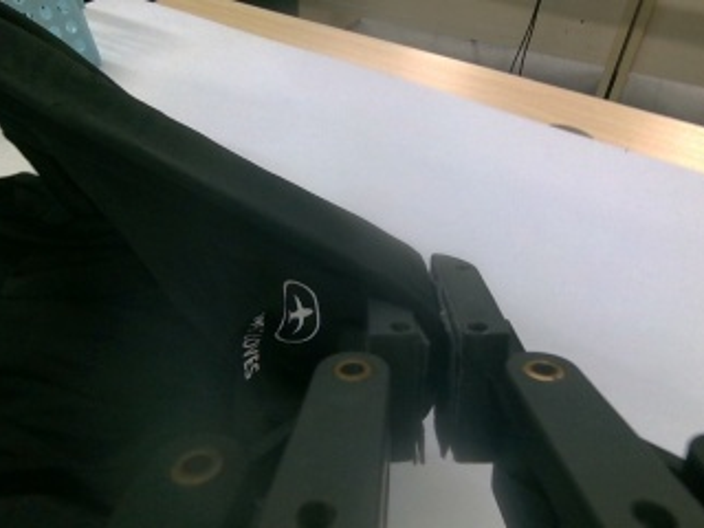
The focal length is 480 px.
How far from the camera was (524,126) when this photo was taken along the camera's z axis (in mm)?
347

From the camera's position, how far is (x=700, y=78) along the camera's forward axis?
1.178m

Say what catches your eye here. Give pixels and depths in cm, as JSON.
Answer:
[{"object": "little white logo", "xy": [298, 306], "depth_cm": 11.1}]

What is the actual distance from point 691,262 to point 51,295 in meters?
0.322

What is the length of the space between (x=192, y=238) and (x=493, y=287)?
173 mm

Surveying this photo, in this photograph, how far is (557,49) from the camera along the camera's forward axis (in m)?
1.312

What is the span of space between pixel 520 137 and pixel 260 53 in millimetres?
254

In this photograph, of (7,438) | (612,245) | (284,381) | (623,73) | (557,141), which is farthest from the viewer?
(623,73)

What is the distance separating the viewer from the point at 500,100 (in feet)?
1.361

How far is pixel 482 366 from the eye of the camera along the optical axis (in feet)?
0.248

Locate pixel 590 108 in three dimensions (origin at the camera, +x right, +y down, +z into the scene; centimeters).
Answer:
(20.5, -13.3, 39.8)

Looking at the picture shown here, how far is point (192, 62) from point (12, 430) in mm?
354

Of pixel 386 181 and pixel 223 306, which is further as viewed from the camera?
pixel 386 181

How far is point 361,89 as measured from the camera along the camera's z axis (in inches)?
15.51

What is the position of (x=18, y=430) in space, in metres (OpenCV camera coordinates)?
(-0.124, 0.062, 0.183)

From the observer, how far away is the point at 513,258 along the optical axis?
259 mm

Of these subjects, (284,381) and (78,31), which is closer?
(284,381)

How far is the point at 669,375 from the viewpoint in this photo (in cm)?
20.7
